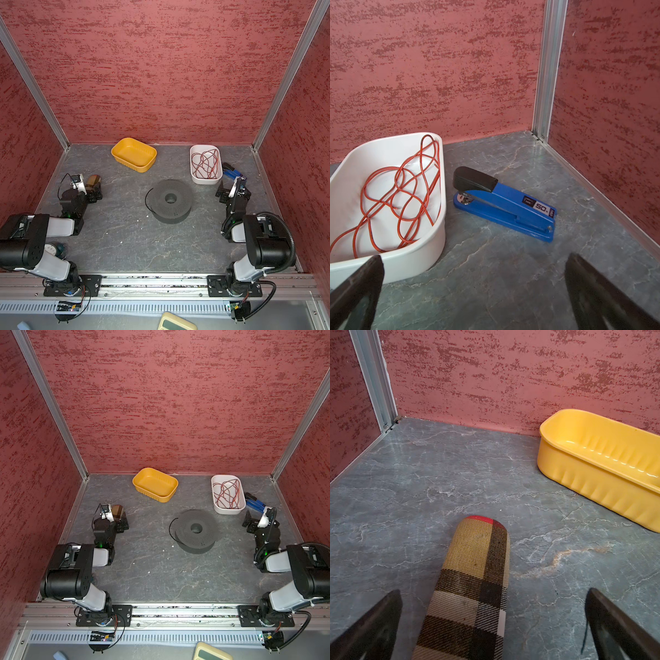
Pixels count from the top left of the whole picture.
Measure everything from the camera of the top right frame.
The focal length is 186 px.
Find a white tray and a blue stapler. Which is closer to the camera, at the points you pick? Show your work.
White tray: pixel (410, 261), depth ≈ 18.3 cm
Blue stapler: pixel (507, 204), depth ≈ 23.9 cm
Comparison: 18.3 < 23.9
Closer: white tray
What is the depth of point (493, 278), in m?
0.207
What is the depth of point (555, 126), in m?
0.468
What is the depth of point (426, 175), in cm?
35.3
